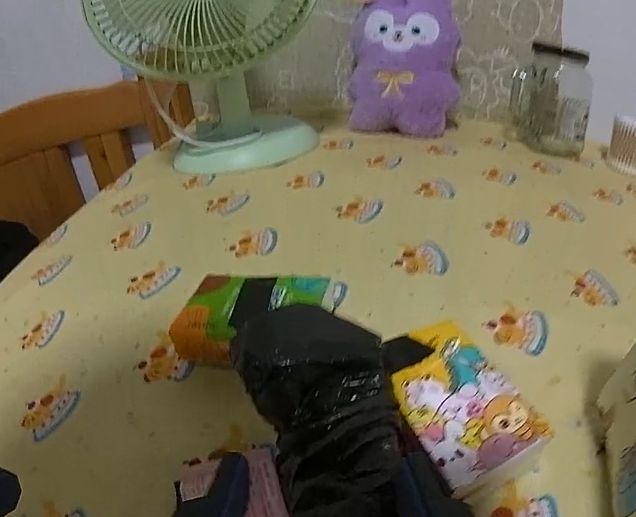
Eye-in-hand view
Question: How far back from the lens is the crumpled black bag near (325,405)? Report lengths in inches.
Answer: Approximately 5.4 in.

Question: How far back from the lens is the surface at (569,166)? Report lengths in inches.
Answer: Approximately 17.0 in.

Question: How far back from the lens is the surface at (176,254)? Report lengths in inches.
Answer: Approximately 12.2 in.

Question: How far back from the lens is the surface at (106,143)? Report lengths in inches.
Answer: Approximately 27.6 in.

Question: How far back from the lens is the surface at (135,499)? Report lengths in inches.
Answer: Approximately 5.7 in.

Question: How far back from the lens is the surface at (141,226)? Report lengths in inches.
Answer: Approximately 14.0 in.

